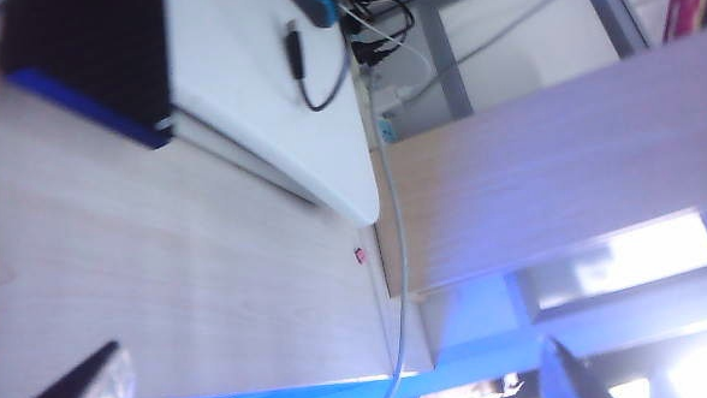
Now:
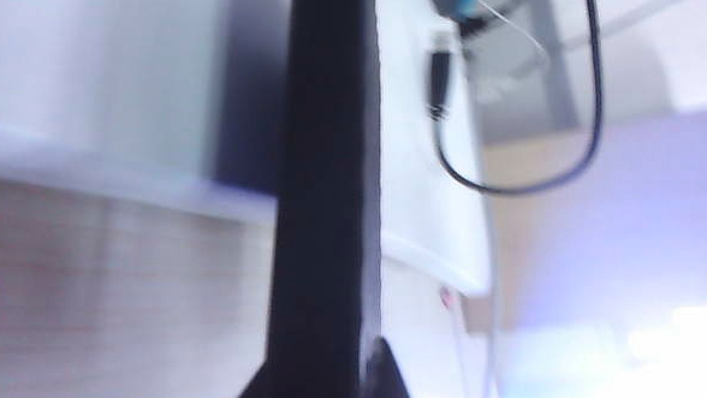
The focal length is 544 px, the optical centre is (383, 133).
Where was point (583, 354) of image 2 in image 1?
[498, 306]
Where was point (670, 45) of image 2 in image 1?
[538, 48]
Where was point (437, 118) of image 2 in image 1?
[300, 78]
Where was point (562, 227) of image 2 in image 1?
[457, 194]
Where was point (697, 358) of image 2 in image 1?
[590, 294]
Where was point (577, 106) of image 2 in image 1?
[472, 105]
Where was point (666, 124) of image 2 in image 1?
[523, 100]
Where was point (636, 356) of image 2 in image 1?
[541, 301]
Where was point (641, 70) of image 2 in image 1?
[518, 71]
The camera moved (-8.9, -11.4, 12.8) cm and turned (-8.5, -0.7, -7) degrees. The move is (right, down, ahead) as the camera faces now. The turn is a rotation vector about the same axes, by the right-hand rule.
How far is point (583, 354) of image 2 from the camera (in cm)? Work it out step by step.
Same point in image 1: (498, 306)
Lens distortion: small
Corrected for the turn = (498, 306) rotated by (8.5, 0.7, 7) degrees = (484, 234)
Disparity in y = 234 - 354 = -120 px
Pixels from centre = 234 - 133 = 101 px
Depth = (focal length * move down - pixels from centre * move ahead) / disparity = (544 * (-11.4) - 101 * 12.8) / (-120) = (-6201.6 - 1292.8) / (-120) = -7494.4 / (-120) = 62.5 cm
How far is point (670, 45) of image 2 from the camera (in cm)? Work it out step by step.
Same point in image 1: (538, 48)
Lens distortion: small
Corrected for the turn = (538, 48) rotated by (8.5, 0.7, 7) degrees = (565, -17)
Disparity in x = 565 - 670 = -105 px
Pixels from centre = 565 - 383 = 182 px
Depth = (focal length * move right - pixels from centre * move ahead) / disparity = (544 * (-8.9) - 182 * 12.8) / (-105) = (-4841.6 - 2329.6) / (-105) = -7171.2 / (-105) = 68.3 cm
